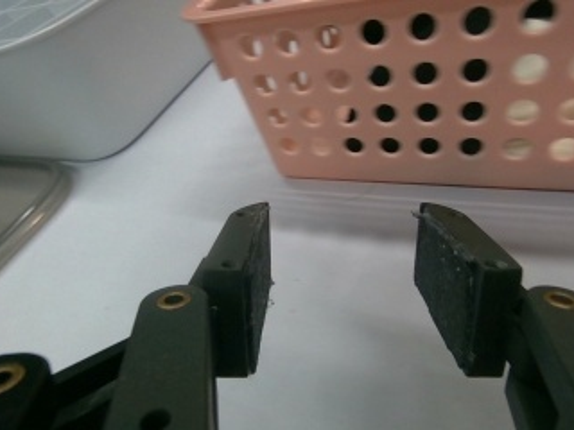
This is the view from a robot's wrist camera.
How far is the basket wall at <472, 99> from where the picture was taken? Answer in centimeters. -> 12.3
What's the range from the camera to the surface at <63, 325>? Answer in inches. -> 6.8
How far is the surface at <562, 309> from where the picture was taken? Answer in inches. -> 2.3
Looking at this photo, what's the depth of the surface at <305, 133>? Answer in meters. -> 0.163
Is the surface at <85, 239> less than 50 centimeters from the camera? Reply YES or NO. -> YES.
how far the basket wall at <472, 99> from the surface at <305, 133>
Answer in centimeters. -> 6.6
